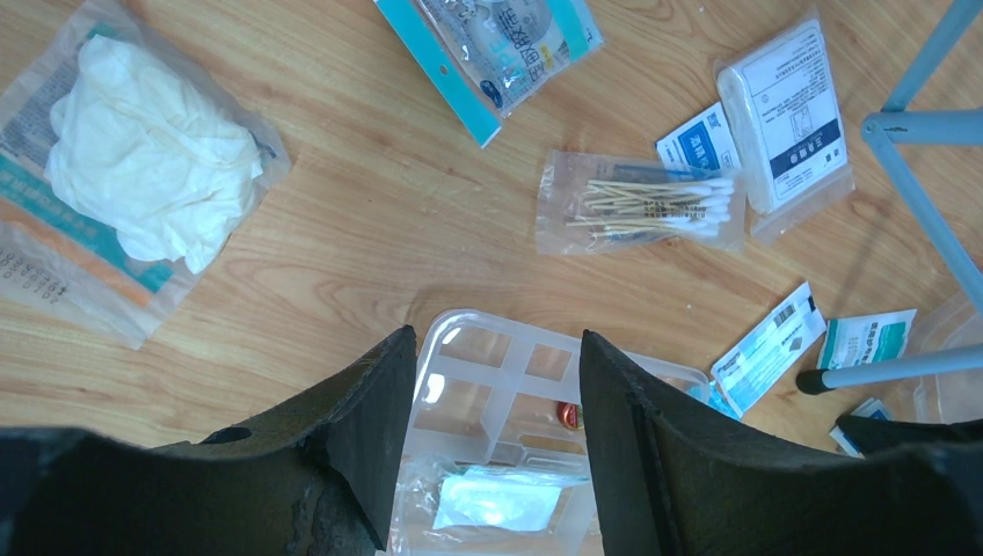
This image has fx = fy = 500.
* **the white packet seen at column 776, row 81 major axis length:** 11.9 centimeters
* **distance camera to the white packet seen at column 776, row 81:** 29.2 centimeters
